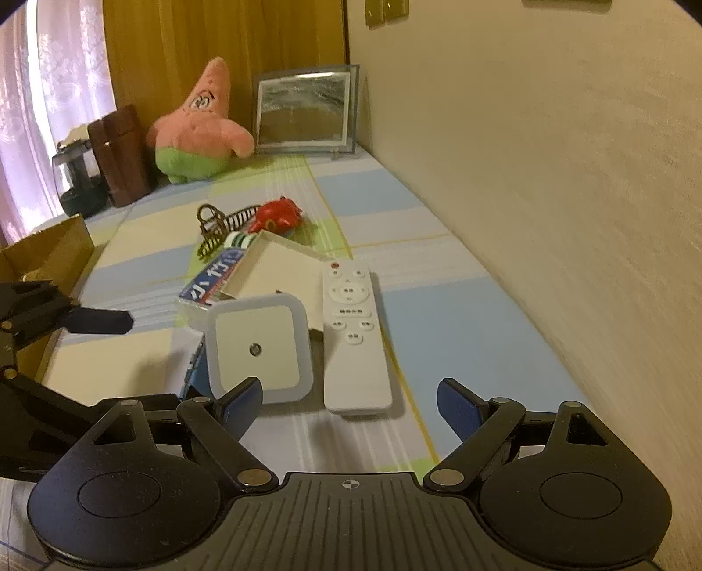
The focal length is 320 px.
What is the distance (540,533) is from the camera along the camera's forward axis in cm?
3.8

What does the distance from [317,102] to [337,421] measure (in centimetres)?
55.2

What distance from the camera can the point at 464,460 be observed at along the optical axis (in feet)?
0.204

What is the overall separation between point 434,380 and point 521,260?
0.128 meters

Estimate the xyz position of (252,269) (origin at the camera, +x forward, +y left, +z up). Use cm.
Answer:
(26.3, 8.0, 2.9)

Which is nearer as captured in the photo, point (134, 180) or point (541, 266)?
point (541, 266)

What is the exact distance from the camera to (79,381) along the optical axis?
217mm

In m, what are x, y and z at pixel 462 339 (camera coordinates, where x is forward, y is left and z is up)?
(0.238, -0.085, -0.027)

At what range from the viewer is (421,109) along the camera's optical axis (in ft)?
1.141

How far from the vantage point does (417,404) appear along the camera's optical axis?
0.200 meters

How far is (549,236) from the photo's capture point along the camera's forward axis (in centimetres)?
20.6

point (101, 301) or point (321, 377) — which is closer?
point (321, 377)

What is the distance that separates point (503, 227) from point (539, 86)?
0.129m

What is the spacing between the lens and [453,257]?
0.315 metres

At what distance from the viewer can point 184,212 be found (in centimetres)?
44.6

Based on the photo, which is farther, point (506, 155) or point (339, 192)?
point (339, 192)

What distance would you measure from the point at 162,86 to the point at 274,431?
68.5 centimetres

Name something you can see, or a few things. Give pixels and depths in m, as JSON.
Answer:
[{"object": "square white night light", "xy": [258, 346], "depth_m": 0.191}, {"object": "white remote control", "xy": [354, 334], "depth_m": 0.223}]
